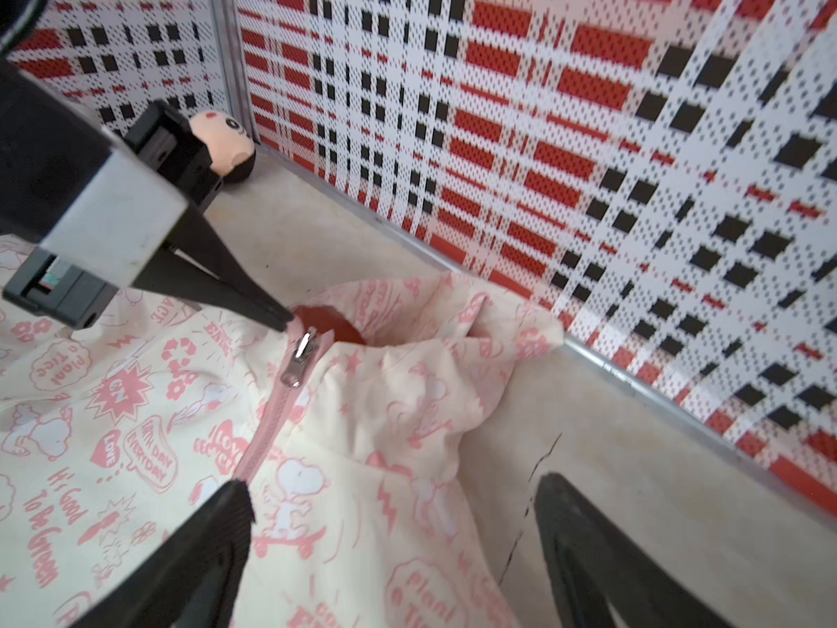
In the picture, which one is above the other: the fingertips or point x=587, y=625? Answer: The fingertips.
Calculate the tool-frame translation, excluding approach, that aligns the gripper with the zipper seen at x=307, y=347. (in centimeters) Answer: Left: 5.2 centimetres, then down: 3.1 centimetres.
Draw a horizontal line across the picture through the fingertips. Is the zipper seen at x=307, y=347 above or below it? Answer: Above.
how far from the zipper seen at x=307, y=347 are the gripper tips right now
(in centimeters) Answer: 14.0 centimetres.
